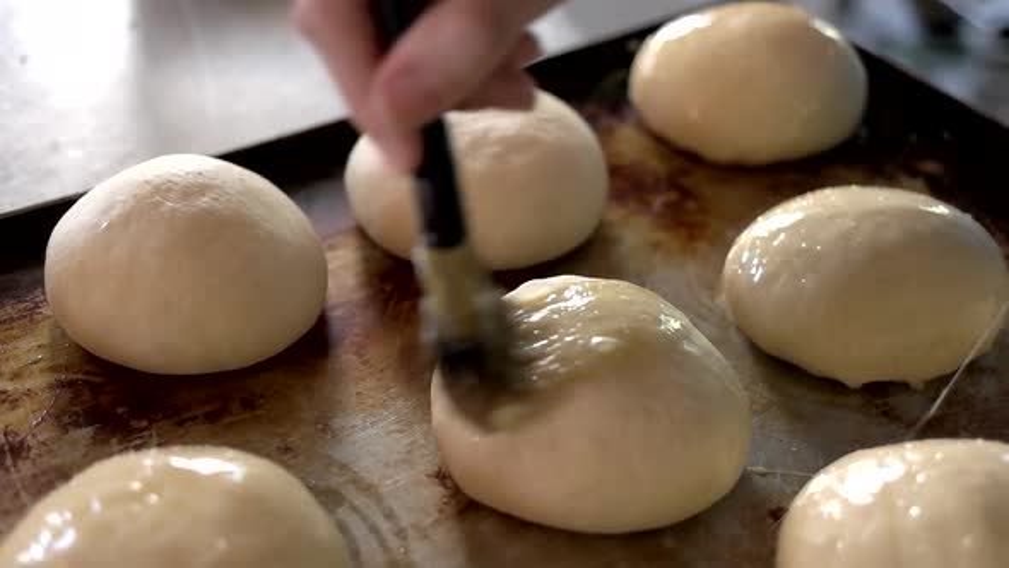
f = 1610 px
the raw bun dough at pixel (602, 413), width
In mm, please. around 88 mm
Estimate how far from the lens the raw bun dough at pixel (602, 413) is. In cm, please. around 44.7 cm
